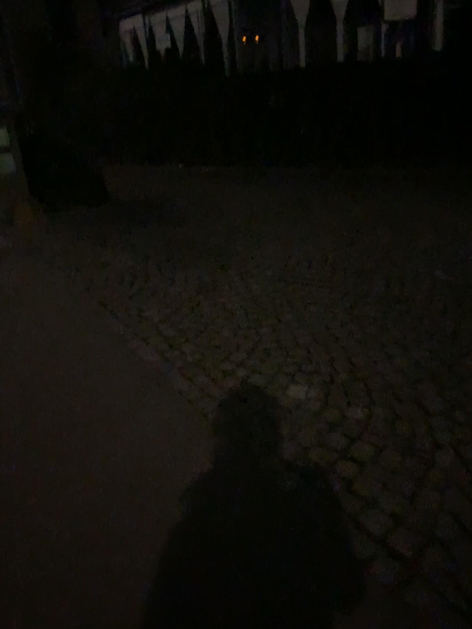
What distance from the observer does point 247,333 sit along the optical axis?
2.92 metres

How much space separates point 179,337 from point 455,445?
4.76 feet

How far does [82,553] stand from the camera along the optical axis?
5.60 feet

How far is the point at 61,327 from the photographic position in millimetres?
3126

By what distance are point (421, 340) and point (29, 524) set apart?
1.90m

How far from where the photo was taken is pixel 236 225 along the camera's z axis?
487cm

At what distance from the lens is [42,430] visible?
7.50 ft

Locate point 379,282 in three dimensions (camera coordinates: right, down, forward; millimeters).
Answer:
(886, -195, 3445)

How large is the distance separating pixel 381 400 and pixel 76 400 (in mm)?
1300

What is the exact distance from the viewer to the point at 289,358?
265 cm

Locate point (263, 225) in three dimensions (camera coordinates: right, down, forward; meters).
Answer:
(0.24, -0.78, 4.83)

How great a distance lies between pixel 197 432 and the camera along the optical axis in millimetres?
2190

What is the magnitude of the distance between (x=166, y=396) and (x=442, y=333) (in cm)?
141

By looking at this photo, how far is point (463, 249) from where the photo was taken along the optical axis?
3921 millimetres

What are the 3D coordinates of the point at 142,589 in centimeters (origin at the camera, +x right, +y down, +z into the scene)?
(-26, 77, 158)

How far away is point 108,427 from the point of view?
2.25 meters

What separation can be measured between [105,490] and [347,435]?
0.90 metres

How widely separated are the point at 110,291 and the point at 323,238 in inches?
69.4
